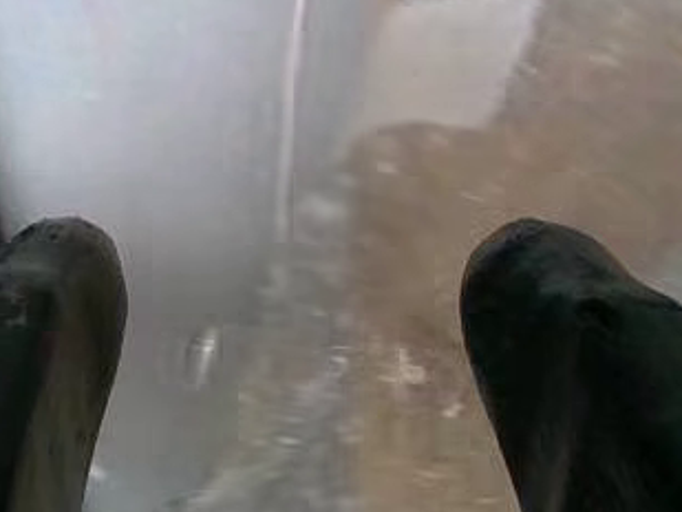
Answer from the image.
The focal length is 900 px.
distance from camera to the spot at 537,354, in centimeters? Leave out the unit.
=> 9
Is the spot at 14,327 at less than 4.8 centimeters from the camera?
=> No
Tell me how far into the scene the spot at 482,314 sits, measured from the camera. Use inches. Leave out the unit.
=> 4
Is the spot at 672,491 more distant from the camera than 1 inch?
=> Yes
